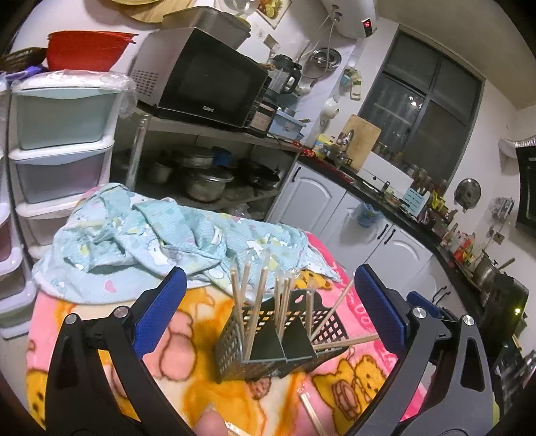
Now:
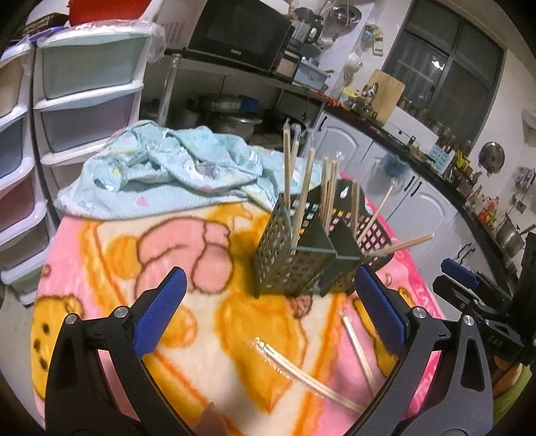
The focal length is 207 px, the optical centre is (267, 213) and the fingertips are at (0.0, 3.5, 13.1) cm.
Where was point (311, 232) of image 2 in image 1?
[264, 338]
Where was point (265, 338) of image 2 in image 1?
[226, 418]
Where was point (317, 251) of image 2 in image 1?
[267, 360]
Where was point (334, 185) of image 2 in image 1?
[287, 297]
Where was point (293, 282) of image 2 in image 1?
[251, 373]
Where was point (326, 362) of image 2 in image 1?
[283, 434]
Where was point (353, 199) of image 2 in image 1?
[308, 303]
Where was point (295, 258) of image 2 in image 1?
[248, 365]
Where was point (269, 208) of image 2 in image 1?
[231, 293]
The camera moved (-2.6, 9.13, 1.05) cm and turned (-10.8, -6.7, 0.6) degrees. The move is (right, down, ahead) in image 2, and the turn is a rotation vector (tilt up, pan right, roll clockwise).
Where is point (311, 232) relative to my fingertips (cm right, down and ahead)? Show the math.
Same point in image 1: (264, 338)
Lens distortion: too large to triangulate
Depth ≈ 26.9 cm
Right of the camera = (x − centre x) × depth ÷ focal length = (311 − 267) × 26.9 ÷ 207 = 5.7 cm
Down from the camera = (y − centre y) × depth ÷ focal length = (232 − 213) × 26.9 ÷ 207 = 2.5 cm
From the fingertips = (right, down, depth) − fingertips = (5.7, 2.5, 26.9) − (0.0, 3.5, 13.1) = (5.7, -1.0, 13.8) cm
Between the fingers? no
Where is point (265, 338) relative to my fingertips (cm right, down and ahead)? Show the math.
Same point in image 1: (226, 418)
Lens distortion: too large to triangulate
Depth ≈ 21.7 cm
Right of the camera ≈ -0.3 cm
Down from the camera ≈ 15.1 cm
From the fingertips = (right, down, depth) − fingertips = (-0.3, 15.1, 21.7) − (0.0, 3.5, 13.1) = (-0.3, 11.6, 8.6) cm
Between the fingers? no
